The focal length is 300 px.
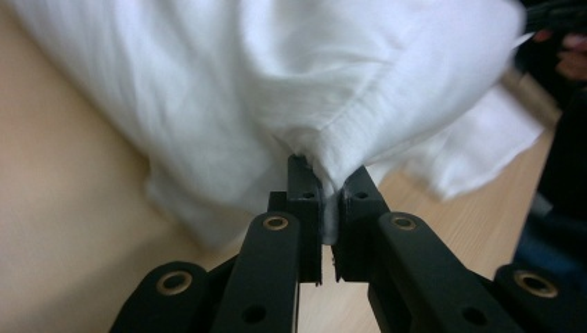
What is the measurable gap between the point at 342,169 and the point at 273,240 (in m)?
0.034

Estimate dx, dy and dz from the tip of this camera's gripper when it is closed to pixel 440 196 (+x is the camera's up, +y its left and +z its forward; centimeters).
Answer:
(-2.0, -12.9, 16.8)

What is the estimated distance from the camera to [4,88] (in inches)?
6.22

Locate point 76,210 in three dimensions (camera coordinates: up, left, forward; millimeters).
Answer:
(-21, 107, 147)

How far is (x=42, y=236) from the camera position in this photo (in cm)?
13.7

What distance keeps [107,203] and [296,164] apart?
0.115 meters

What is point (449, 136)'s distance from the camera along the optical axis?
328 mm

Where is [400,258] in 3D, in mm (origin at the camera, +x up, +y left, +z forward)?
(-18, -21, 60)

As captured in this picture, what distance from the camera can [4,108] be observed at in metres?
0.153

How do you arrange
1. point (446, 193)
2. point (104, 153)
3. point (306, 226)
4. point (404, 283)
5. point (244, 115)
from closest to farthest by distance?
point (404, 283)
point (306, 226)
point (244, 115)
point (104, 153)
point (446, 193)

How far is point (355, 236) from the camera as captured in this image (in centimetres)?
7.8

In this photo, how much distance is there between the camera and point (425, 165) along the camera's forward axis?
29.2 centimetres

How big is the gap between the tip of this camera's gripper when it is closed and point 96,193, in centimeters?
11.9

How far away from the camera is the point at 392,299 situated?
0.068m

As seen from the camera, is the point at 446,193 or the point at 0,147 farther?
the point at 446,193

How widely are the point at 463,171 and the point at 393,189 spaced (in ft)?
0.333

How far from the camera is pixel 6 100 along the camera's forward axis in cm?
15.5

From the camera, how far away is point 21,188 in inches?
5.55

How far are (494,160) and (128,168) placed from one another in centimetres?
36.8

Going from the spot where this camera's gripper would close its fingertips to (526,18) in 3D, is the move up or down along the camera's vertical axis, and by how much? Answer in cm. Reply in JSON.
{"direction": "up", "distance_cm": 17.4}

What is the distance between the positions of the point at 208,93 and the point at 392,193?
0.185 metres

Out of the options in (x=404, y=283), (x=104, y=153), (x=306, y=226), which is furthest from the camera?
(x=104, y=153)

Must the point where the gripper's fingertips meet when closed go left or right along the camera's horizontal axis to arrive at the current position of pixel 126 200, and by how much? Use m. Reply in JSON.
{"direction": "left", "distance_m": 0.099}

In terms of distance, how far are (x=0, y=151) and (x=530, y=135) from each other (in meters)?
0.540

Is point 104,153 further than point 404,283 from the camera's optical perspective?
Yes

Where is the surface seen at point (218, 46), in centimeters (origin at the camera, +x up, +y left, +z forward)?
(5.2, 3.3, 12.9)
